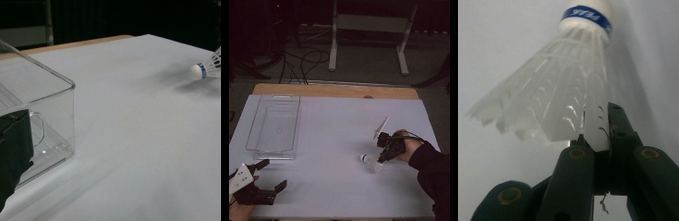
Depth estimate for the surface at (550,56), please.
about 0.075 m
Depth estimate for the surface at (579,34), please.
about 0.076 m
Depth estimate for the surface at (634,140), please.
about 0.075 m
